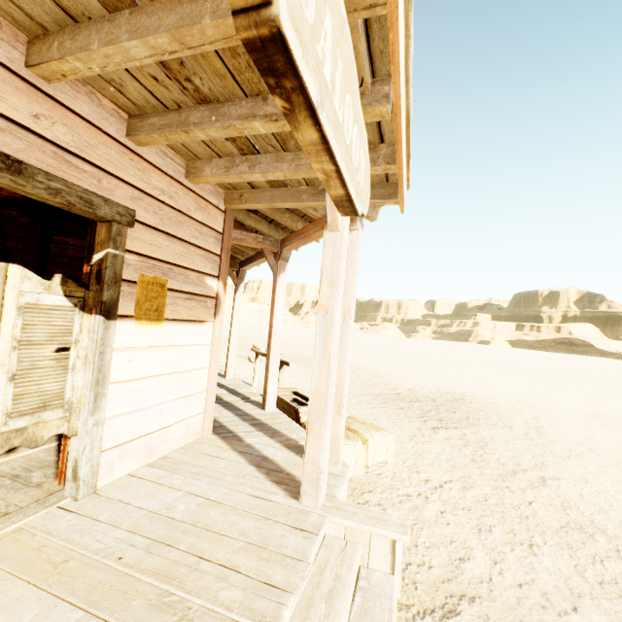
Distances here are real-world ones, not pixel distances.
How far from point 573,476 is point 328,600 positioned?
15.6 feet

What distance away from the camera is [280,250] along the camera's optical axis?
5066 millimetres

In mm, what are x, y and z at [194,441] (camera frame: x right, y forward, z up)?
(-1326, 3551, -1492)

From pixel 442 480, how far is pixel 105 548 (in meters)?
3.80

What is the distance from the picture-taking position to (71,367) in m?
2.22

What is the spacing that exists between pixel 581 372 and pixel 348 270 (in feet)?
105

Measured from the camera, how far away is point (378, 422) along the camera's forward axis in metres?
6.45

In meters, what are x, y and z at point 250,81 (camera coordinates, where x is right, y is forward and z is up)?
(-0.39, 2.00, 1.48)

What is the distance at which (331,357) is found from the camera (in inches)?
98.8

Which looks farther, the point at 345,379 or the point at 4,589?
the point at 345,379

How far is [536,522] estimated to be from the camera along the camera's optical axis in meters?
3.33

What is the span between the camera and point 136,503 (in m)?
2.32

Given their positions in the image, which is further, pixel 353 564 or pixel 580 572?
pixel 580 572

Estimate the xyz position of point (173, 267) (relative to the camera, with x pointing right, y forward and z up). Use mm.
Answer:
(-1349, 3051, 424)

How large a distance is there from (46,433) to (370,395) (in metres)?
8.00

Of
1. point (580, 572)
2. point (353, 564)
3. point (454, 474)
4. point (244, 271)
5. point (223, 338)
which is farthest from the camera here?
point (223, 338)

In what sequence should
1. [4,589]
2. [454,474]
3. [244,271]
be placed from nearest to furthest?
[4,589] → [454,474] → [244,271]

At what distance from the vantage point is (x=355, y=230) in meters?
3.22

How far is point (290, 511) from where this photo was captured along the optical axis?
7.87ft

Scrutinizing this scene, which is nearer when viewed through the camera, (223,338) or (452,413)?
(452,413)

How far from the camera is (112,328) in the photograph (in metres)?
2.44

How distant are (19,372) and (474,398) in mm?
10962

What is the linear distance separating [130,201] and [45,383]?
58.4 inches
